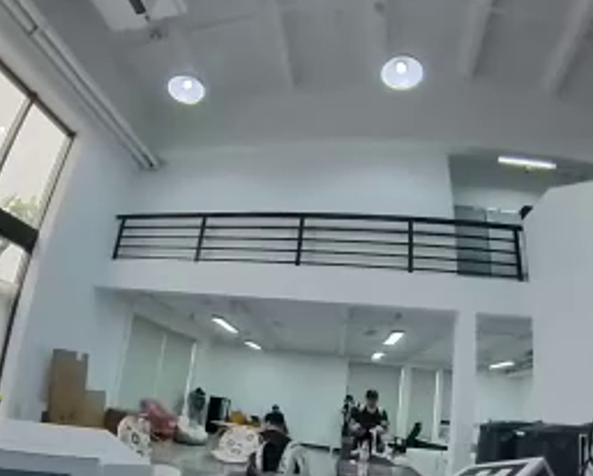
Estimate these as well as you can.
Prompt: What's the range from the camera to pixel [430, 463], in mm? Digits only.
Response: 3827

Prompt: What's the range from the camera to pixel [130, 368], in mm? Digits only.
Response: 4725

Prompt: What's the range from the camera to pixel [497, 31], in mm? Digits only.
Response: 4202

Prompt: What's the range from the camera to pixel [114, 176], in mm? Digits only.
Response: 4866

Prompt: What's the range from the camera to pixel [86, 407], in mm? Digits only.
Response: 3751

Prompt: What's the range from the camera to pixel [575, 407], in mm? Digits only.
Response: 2676

